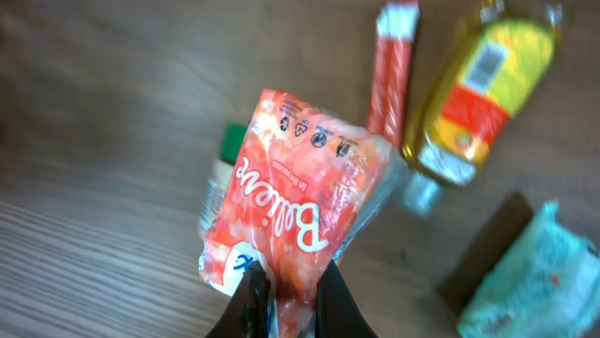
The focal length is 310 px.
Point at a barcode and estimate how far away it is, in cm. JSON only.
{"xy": [492, 55], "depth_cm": 19.8}
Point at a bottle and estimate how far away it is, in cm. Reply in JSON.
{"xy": [509, 37], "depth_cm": 19.6}
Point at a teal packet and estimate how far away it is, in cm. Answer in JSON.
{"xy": [536, 299], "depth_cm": 22.2}
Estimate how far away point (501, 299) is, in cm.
23.0
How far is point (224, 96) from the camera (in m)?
0.253
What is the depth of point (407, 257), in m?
0.257
